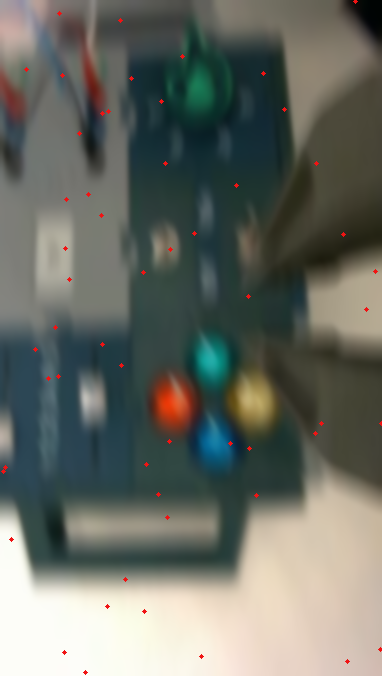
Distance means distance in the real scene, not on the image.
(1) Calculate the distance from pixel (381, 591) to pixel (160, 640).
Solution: 16.1 cm
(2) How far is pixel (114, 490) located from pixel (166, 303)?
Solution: 11.7 cm
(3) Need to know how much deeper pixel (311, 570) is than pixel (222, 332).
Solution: 4.7 cm
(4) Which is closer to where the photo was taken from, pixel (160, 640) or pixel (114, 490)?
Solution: pixel (114, 490)
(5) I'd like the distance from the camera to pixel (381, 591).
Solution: 33.5 cm
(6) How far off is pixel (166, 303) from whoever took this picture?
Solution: 29.8 cm
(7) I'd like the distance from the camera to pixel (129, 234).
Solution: 30.8 cm
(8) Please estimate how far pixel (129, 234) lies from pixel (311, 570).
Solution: 26.9 cm
